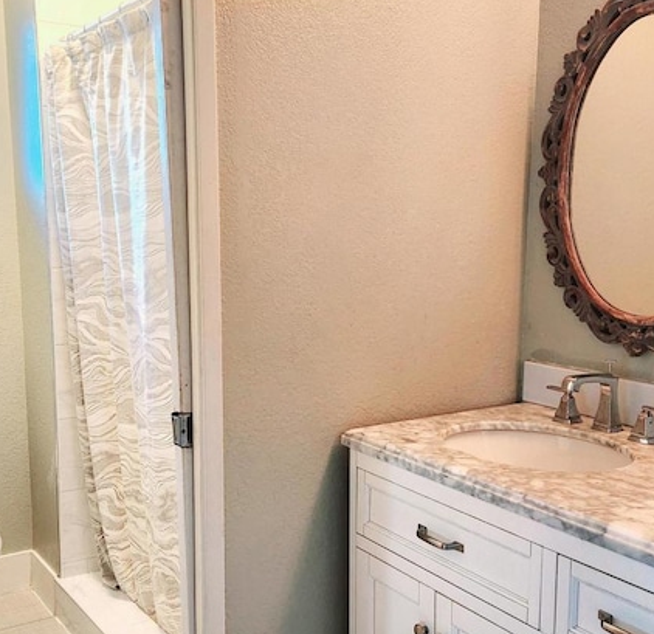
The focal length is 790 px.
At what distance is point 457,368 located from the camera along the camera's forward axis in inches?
76.9

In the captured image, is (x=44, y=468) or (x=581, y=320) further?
(x=44, y=468)

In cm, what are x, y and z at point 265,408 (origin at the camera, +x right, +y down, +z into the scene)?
(-13, 19, 166)

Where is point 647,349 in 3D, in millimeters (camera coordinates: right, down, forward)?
(714, 73, 1767)

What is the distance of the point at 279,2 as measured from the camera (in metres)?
1.59

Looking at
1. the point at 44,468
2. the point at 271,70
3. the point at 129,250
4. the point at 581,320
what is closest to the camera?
the point at 271,70

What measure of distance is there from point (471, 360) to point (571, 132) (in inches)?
23.5

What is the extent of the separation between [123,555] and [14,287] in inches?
41.2

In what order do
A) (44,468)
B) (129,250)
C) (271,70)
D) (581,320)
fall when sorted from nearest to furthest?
(271,70) → (581,320) → (129,250) → (44,468)

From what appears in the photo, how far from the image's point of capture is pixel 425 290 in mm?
1872

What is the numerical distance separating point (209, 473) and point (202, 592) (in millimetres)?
257

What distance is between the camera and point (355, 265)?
69.1 inches

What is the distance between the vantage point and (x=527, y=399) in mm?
2062

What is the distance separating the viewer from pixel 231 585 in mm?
1654

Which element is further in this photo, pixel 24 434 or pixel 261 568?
pixel 24 434

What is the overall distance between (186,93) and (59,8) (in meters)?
1.27

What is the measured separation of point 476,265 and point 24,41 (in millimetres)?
1688

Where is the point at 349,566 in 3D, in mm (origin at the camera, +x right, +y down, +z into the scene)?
(51, 570, 1780)

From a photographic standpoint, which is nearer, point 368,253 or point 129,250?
point 368,253

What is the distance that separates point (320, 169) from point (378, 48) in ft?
1.00

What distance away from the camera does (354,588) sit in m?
1.75

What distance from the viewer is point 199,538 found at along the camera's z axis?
1624 mm

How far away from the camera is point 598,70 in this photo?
1848 millimetres
